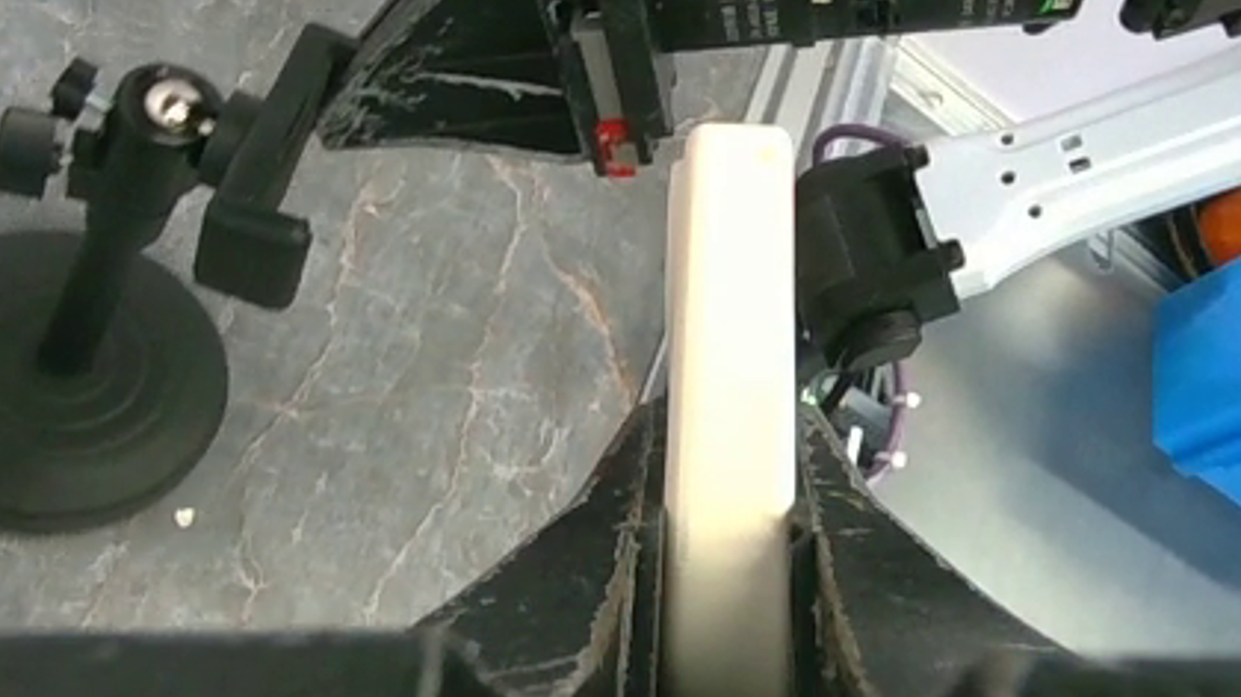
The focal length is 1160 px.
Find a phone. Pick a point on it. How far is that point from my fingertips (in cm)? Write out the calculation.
Where the fingertips would meet: pixel (731, 420), depth ~ 14.9 cm
Phone: pixel (737, 332), depth ~ 11.1 cm
Ahead = object depth - fingertip depth = 11.1 - 14.9 = -3.8 cm
Right of the fingertips ~ 0.1 cm
Down from the fingertips ~ -1.3 cm
Distance = sqrt(ahead**2 + right**2 + down**2) = sqrt((-3.8)**2 + 0.1**2 + (-1.3)**2) = 4.0 cm
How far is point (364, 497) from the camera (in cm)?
46.2
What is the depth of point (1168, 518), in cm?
76.4
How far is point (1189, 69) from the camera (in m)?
0.485
